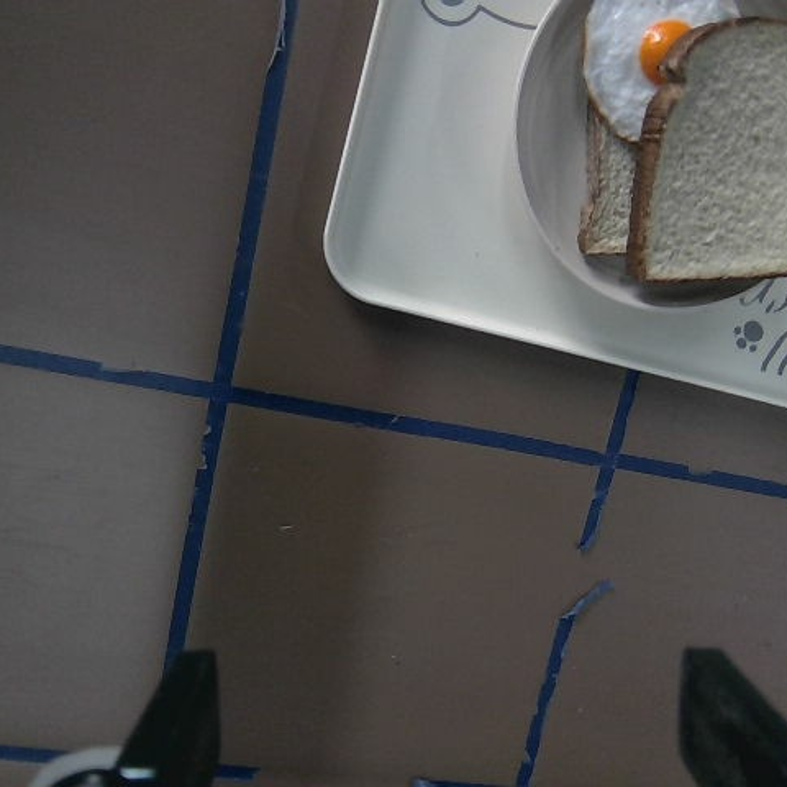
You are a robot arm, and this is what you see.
Query: what depth is the plate near (435, 236) at
Measure in millimetres.
Result: ~424 millimeters
Query: The plate near (435, 236) relative to the end effector axis, up/down, as seen from the wrist camera, in millimetres?
Result: Up: 116 millimeters
